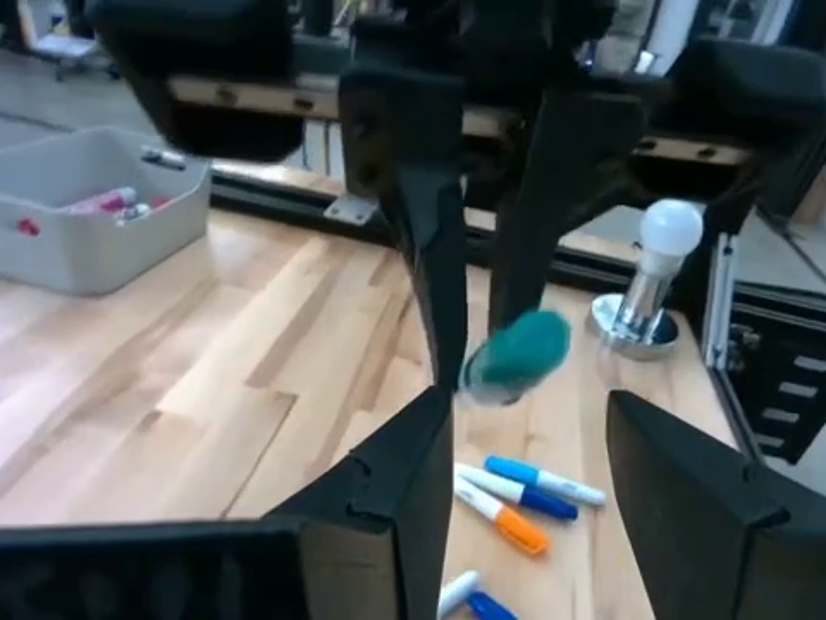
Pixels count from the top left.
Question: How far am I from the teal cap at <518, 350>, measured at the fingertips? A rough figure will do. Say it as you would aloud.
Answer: Two centimetres

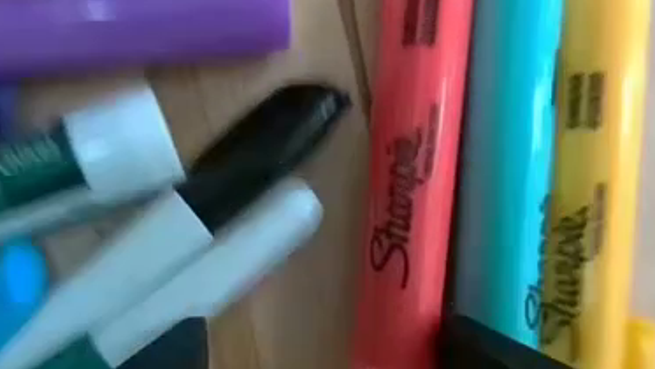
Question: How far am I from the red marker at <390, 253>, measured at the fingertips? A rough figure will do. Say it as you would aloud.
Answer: Two centimetres

